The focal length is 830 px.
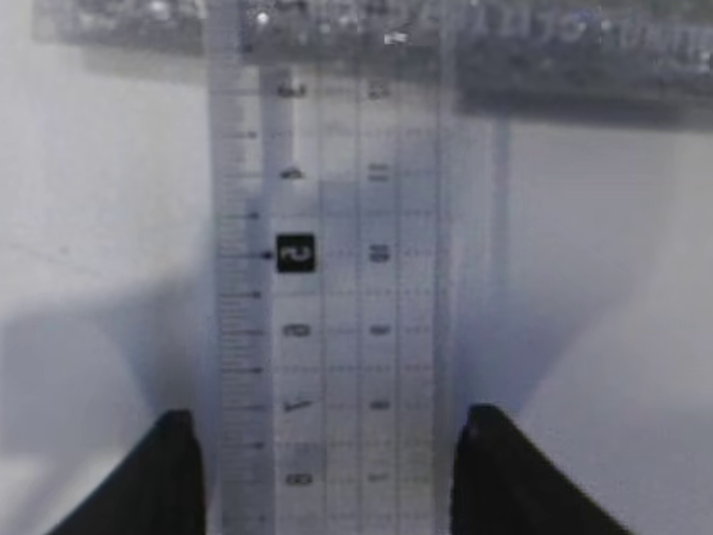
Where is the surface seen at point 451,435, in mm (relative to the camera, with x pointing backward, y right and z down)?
(-122, 14, 25)

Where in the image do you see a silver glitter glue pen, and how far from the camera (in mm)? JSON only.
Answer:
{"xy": [415, 27], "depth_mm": 101}

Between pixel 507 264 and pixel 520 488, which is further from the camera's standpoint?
pixel 507 264

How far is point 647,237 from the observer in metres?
0.120

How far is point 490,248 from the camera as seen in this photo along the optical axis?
0.393 feet

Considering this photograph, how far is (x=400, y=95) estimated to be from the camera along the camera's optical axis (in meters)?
0.100

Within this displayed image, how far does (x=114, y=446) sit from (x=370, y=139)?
0.200 ft

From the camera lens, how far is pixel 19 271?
0.118 meters

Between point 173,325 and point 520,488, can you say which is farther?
point 173,325

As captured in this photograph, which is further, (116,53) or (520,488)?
(116,53)

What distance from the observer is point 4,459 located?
12.3 centimetres

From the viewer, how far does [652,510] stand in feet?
0.418

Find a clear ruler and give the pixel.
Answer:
(331,256)

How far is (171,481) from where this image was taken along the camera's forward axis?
3.79 inches

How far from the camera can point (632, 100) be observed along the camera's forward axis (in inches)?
4.59

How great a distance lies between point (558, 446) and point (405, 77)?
61mm

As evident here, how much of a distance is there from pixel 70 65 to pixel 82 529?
2.47 inches

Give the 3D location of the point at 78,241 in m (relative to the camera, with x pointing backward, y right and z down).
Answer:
(-0.118, -0.040, -0.004)
